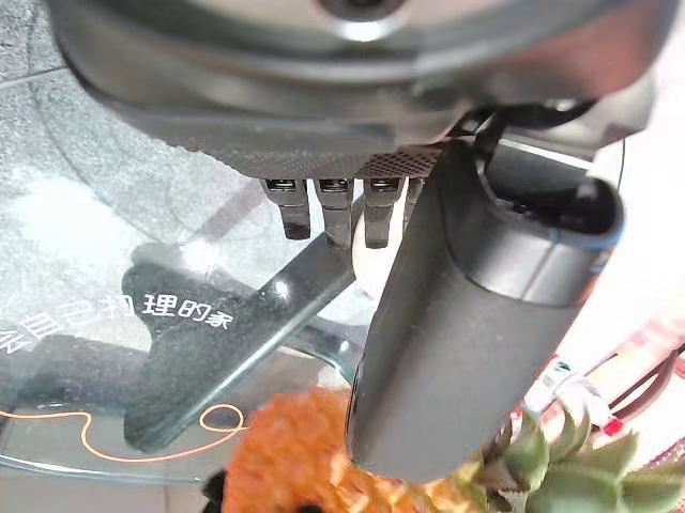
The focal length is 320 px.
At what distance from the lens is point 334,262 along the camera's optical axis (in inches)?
8.08

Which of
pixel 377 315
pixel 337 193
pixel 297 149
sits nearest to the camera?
pixel 297 149

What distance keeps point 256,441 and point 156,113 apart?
17.2 cm

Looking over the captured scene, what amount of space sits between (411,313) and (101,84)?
64 mm

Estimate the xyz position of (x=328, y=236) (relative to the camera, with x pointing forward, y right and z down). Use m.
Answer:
(0.172, -0.016, -0.018)

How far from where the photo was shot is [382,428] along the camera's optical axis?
0.08 m

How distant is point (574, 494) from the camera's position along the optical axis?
0.479 feet

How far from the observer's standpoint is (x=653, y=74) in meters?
0.05

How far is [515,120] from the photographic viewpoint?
0.164 feet

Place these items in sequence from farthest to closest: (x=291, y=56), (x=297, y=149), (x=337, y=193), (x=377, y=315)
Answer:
(x=337, y=193), (x=377, y=315), (x=297, y=149), (x=291, y=56)

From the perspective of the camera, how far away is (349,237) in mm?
173

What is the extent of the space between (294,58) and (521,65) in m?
0.03

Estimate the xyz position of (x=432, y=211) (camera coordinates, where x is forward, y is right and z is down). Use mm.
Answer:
(63, 15, -11)

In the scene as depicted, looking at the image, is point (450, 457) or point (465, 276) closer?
point (465, 276)

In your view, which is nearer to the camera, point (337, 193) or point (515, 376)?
point (515, 376)

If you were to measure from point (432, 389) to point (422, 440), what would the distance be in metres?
0.02

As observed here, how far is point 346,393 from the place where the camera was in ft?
0.61

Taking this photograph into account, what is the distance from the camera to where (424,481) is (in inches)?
3.83

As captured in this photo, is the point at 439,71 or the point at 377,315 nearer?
the point at 439,71

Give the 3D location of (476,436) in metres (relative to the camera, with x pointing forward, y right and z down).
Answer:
(0.079, 0.029, 0.041)

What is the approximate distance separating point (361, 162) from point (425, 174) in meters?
0.02

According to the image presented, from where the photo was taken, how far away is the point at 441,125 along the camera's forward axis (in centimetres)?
5.3

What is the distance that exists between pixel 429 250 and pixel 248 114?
0.126ft
